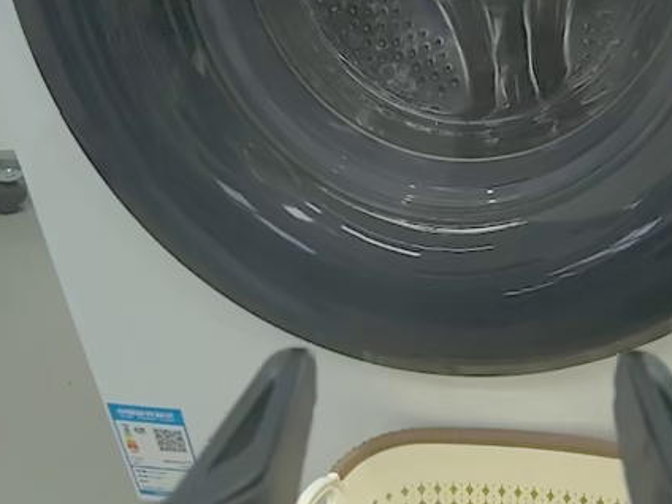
> I want to know how far point (37, 42) is from the camera.
A) 47.0 centimeters
B) 24.2 centimeters
A
> From where the camera stands, is point (76, 449) or point (438, 354) closer?
A) point (438, 354)
B) point (76, 449)
A
> Order point (246, 54) and point (22, 202) by distance to the camera: which is closest?
A) point (22, 202)
B) point (246, 54)
B
> Checking: how far is point (604, 126) from my camera right now?
A) 21.4 centimeters
B) 10.3 centimeters
C) 93.5 centimeters
D) 44.8 centimeters
D
